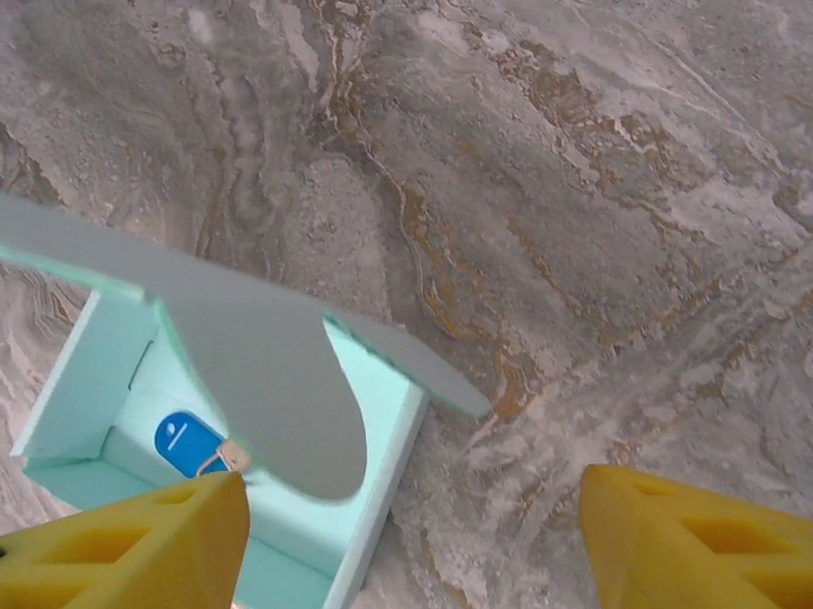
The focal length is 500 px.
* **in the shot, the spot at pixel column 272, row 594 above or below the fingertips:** below
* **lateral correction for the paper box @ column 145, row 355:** left
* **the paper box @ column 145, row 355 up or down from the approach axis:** down
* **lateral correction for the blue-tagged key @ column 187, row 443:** left
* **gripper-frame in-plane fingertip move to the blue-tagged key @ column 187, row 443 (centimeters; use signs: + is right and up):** (-10.6, -8.8)
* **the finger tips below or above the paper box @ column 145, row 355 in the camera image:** below
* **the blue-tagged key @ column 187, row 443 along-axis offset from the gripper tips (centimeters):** 11.5
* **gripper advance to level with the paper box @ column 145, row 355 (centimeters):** 14.9
